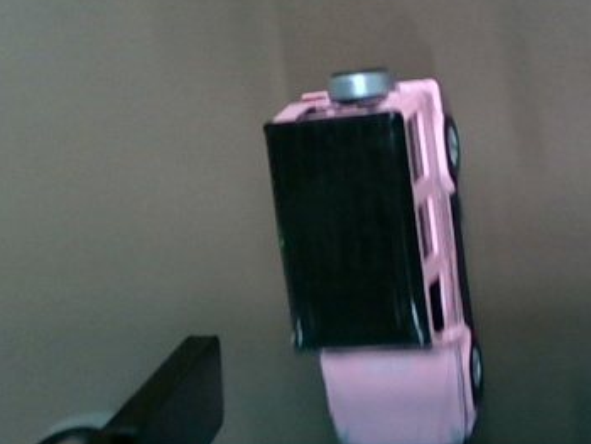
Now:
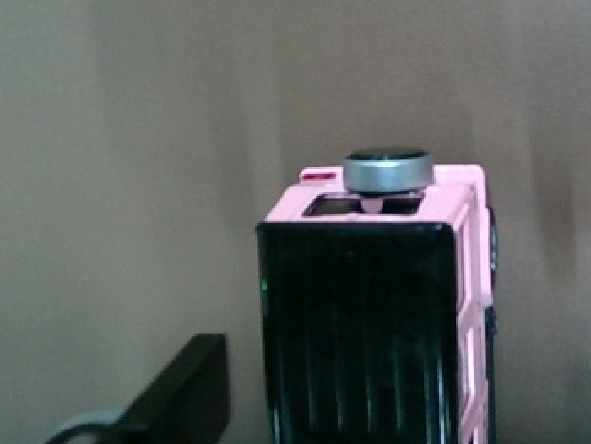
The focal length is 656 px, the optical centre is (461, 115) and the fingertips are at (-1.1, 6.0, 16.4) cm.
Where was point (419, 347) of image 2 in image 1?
[385, 202]
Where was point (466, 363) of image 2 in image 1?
[428, 222]
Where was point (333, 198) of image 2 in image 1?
[321, 108]
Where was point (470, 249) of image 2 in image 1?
[425, 137]
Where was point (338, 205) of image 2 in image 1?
[324, 111]
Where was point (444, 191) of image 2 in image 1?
[402, 96]
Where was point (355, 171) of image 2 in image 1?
[335, 85]
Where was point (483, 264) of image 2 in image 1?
[440, 153]
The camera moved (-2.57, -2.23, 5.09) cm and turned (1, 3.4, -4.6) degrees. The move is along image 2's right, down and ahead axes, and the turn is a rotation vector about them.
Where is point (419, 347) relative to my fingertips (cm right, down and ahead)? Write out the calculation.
Same point in image 1: (385, 202)
Lens distortion: small
Corrected for the turn = (385, 202) rotated by (-1, -3.4, 4.6) degrees = (338, 206)
Shift in y = 206 - 347 = -141 px
Pixels from centre = 206 - 115 = 91 px
Depth = (focal length × move down - pixels from centre × move ahead) / shift = (656 × (-2.23) - 91 × 5.09) / (-141) = (-1462.88 - 463.19) / (-141) = -1926.07 / (-141) = 13.7 cm
Right of the camera = (x - centre x) × depth / focal length = (419 - 461) × 13.7 / 656 = -0.9 cm
Down from the camera = (y - centre y) × depth / focal length = (347 - 115) × 13.7 / 656 = 4.8 cm
Offset = (right, down, depth) - fingertips = (-0.9, 4.8, 13.7) - (-1.1, 6.0, 16.4) = (0.2, -1.2, -2.7) cm
If I closed now, would that point be between the fingertips? maybe
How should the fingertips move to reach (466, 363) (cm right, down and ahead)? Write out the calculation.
Same point in image 1: (428, 222)
Lens distortion: small
Corrected for the turn = (428, 222) rotated by (-1, -3.4, 4.6) degrees = (380, 230)
Shift in y = 230 - 363 = -133 px
Pixels from centre = 230 - 115 = 115 px
Depth = (focal length × move down - pixels from centre × move ahead) / shift = (656 × (-2.23) - 115 × 5.09) / (-133) = (-1462.88 - 585.35) / (-133) = -2048.23 / (-133) = 15.4 cm
Right of the camera = (x - centre x) × depth / focal length = (466 - 461) × 15.4 / 656 = 0.1 cm
Down from the camera = (y - centre y) × depth / focal length = (363 - 115) × 15.4 / 656 = 5.8 cm
Offset = (right, down, depth) - fingertips = (0.1, 5.8, 15.4) - (-1.1, 6.0, 16.4) = (1.2, -0.2, -1.0) cm
If I closed now, would that point be between the fingertips? yes
